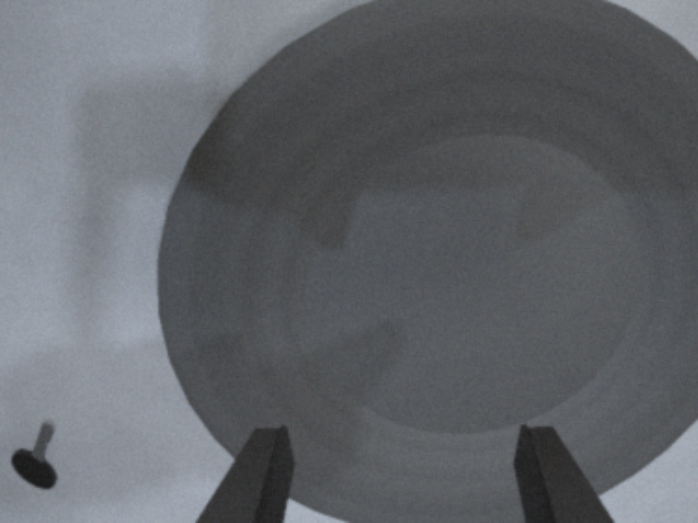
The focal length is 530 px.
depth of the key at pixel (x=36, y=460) 22 cm.
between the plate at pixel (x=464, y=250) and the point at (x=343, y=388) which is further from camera The point at (x=343, y=388).
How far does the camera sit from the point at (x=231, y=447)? 18 cm.
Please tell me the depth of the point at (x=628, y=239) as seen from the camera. 16 cm.
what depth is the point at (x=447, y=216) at 16 cm.
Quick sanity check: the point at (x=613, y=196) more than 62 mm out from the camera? Yes.
